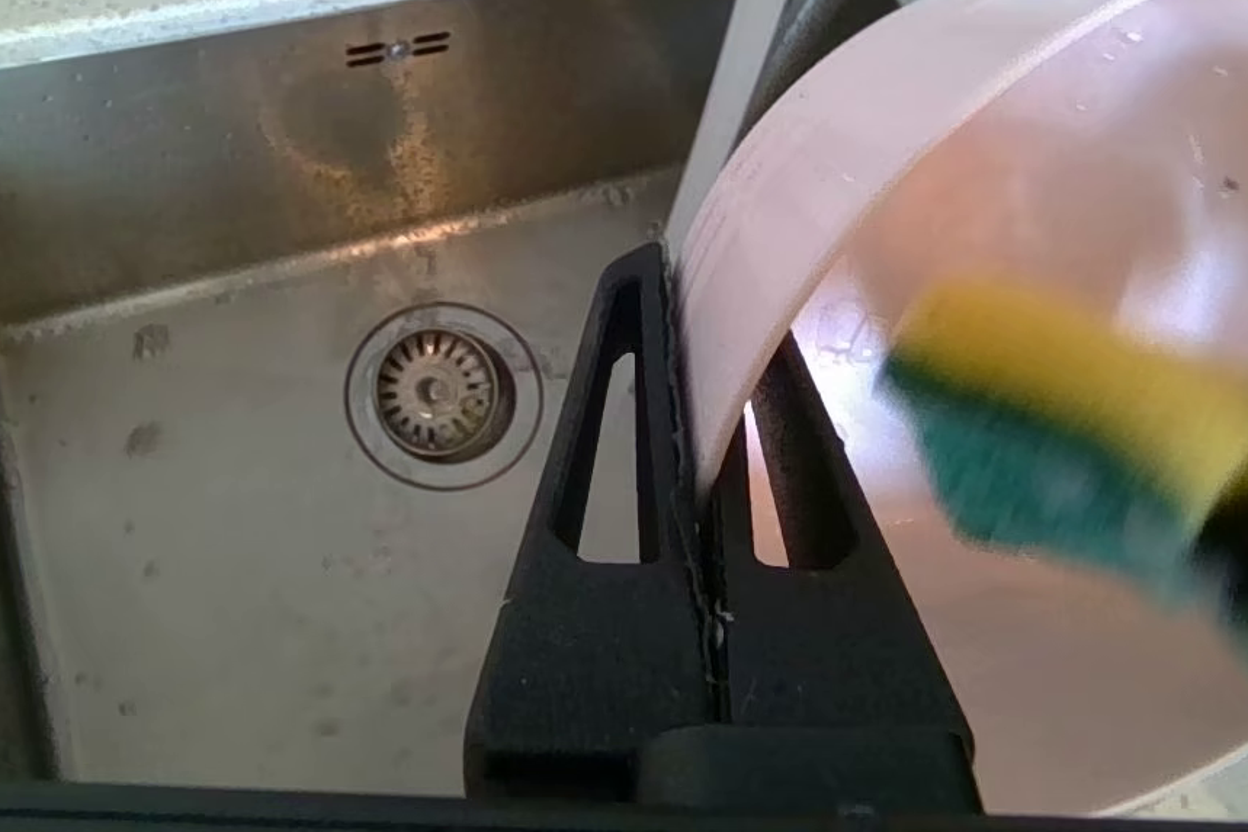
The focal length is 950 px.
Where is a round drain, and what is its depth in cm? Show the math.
Position in the image: (443, 394)
Edge pixels: (346, 396), (541, 396)
Size in pixels = 541 - 346 = 195 px
Real size ~ 11.9 cm
Depth = focal length * real size / size in pixels = 950 * 11.9 / 195 = 58.0 cm
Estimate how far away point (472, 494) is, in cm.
56.0
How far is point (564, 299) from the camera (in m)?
0.623
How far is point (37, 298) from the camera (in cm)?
53.4
